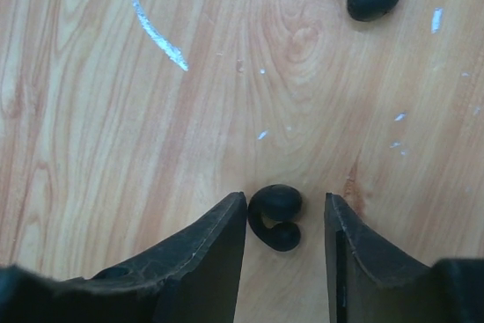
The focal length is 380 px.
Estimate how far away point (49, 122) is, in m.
0.157
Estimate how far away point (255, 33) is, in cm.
14.6
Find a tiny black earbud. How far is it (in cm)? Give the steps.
Location: (276, 199)
Edge pixels: (275, 185), (275, 249)
Span in pixels = 249 - 185 = 64 px
Real span ≈ 2.6 cm
Distance = focal length * real span / span in pixels = 380 * 2.6 / 64 = 15.4 cm
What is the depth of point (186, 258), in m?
0.084
